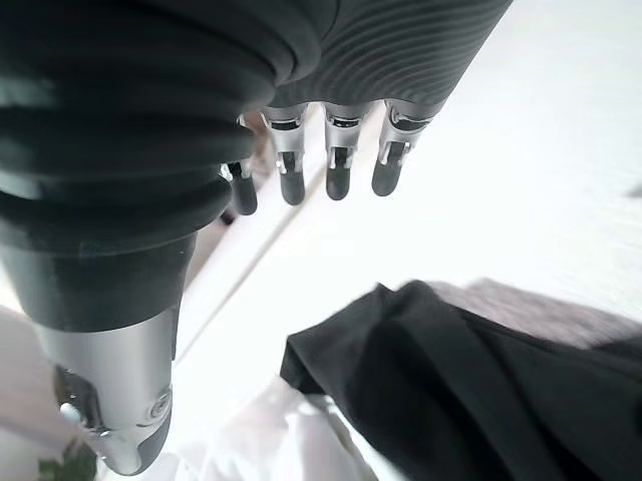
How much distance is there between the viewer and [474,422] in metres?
0.164

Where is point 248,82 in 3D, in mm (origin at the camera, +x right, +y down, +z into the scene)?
(-11, -32, 60)

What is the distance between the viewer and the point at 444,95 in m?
0.099

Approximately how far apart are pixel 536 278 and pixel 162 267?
0.243m

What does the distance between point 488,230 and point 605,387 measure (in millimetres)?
153

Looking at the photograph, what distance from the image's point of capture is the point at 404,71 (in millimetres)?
84

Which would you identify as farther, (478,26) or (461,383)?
(461,383)

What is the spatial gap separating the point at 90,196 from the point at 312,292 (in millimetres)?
411

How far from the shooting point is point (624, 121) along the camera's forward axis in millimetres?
229

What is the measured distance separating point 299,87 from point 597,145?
0.874ft

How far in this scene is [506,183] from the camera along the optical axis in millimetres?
285

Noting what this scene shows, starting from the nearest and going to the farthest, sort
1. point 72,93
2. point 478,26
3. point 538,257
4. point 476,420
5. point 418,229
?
point 72,93 → point 478,26 → point 476,420 → point 538,257 → point 418,229

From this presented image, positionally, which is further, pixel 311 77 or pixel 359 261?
pixel 359 261

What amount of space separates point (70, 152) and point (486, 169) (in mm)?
349

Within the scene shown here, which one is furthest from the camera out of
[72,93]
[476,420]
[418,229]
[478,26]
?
[418,229]

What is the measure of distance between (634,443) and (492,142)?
284 millimetres

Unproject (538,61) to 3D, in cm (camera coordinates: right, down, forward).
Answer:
(25.3, -21.3, 34.8)

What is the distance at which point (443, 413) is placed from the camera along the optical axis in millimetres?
176

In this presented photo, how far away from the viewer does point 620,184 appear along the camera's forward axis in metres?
0.209

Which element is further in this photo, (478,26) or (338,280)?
(338,280)

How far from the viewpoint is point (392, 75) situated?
0.281ft

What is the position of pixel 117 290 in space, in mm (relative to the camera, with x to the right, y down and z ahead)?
(-37, 7, 63)

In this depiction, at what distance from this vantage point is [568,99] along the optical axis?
28.3 cm
